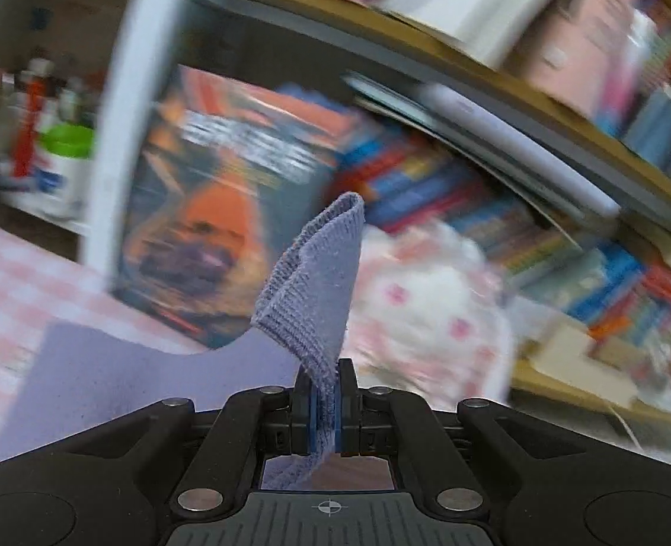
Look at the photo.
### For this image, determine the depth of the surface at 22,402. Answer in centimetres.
24.7

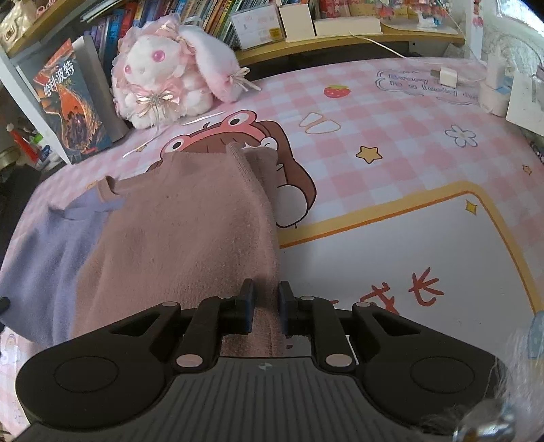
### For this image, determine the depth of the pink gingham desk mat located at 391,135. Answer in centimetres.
22.7

